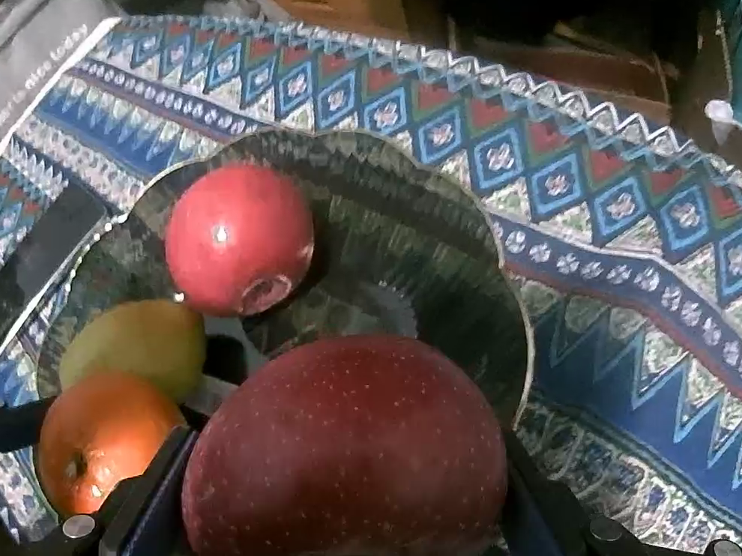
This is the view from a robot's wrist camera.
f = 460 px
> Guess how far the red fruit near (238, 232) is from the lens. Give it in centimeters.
19.7 cm
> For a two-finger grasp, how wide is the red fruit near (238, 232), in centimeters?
7.0 cm
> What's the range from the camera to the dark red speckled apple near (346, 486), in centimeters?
7.1 cm
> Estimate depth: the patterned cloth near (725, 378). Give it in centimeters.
15.1 cm
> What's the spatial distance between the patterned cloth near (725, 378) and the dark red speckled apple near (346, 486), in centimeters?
18.6 cm
